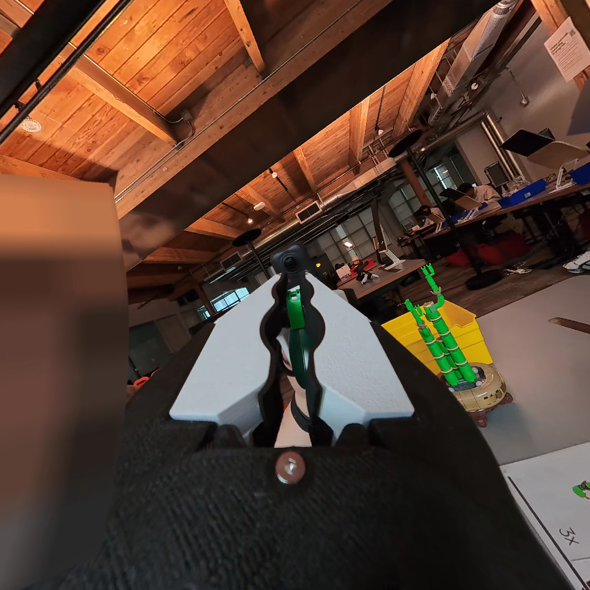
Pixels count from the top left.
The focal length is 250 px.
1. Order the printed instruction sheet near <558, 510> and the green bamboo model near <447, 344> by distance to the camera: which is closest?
the printed instruction sheet
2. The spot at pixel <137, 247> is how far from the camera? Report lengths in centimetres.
331 centimetres
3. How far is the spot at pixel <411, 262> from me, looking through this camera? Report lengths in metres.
1.80 metres
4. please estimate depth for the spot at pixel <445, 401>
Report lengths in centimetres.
7 centimetres
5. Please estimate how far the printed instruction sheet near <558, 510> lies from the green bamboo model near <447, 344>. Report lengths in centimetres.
19 centimetres
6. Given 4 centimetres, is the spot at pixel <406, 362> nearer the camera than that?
no
